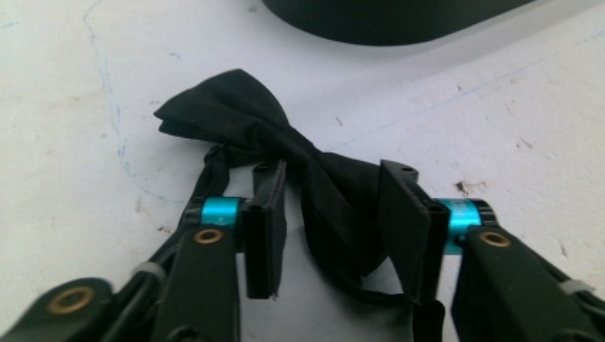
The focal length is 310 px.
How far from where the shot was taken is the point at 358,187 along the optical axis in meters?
0.096

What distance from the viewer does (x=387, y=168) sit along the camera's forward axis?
0.090m

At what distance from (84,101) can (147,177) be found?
5.6 centimetres

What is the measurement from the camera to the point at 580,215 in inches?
4.49

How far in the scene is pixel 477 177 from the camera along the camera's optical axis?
122 millimetres

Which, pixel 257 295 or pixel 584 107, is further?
pixel 584 107

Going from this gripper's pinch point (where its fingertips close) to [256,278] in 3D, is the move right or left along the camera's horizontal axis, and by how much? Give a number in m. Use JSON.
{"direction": "left", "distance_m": 0.021}

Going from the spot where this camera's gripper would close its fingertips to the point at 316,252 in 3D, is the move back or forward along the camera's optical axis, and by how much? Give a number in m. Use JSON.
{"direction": "back", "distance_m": 0.023}

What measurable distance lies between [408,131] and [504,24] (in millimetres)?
114

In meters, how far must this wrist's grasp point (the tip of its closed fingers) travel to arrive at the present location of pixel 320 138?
0.027

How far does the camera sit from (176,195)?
11.7 cm

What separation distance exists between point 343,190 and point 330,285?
29mm

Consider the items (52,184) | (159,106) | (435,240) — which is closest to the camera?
(435,240)

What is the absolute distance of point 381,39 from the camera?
0.165m

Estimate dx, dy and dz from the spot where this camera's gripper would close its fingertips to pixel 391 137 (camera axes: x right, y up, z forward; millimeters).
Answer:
(28, 21, 20)

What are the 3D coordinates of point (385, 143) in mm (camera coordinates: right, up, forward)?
(36, 11, 130)

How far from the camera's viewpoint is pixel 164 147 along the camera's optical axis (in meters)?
0.129

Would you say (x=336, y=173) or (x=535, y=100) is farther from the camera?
(x=535, y=100)

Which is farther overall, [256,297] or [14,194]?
[14,194]

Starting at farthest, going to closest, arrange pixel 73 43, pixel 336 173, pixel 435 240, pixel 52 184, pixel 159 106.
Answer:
pixel 73 43 → pixel 159 106 → pixel 52 184 → pixel 336 173 → pixel 435 240

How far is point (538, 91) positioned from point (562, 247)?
83 mm

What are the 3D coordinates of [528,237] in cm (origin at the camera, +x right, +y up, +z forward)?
(8.1, -2.4, 10.9)

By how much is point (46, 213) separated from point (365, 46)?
6.44 inches

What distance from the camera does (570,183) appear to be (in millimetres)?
122

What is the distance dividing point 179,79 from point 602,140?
195 millimetres

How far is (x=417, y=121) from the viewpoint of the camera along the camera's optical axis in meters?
0.138

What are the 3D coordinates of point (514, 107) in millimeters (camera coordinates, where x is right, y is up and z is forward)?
(101, 30, 144)
